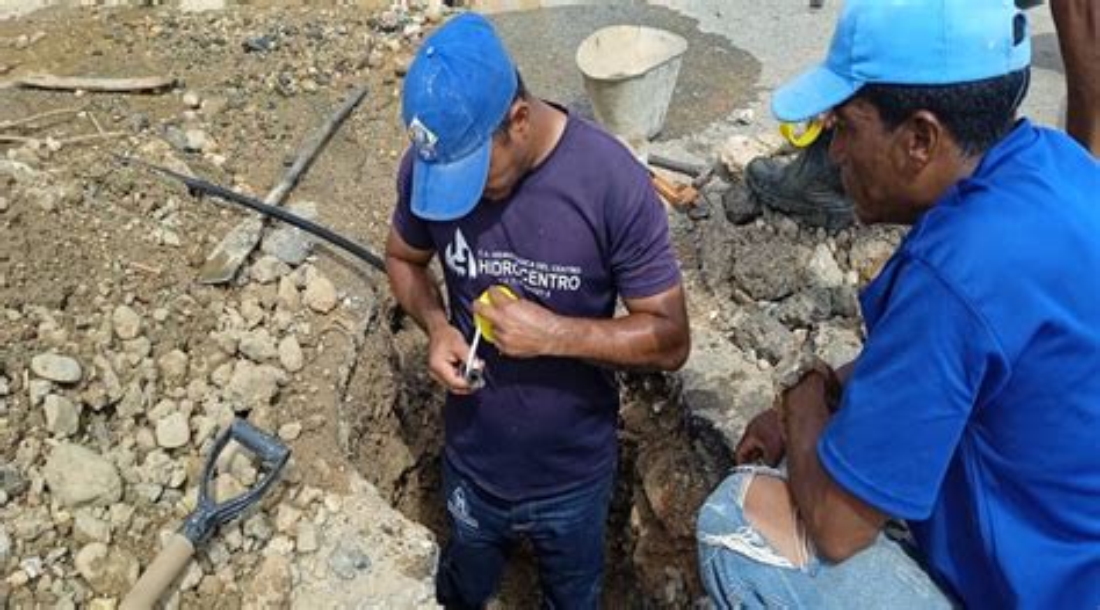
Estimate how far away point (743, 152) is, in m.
4.945
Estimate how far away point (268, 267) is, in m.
4.074
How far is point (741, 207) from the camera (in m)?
4.793
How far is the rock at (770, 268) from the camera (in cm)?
457.0
